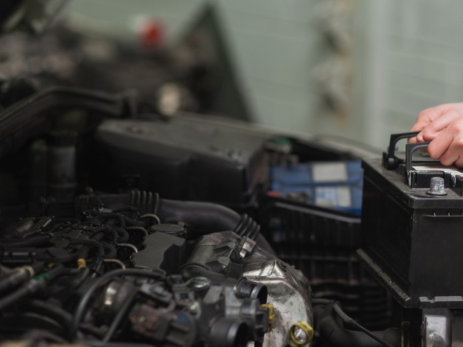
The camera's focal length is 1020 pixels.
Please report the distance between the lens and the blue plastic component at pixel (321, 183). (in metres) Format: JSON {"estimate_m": 1.98}
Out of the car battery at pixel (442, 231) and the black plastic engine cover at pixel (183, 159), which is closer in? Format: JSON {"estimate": "car battery"}
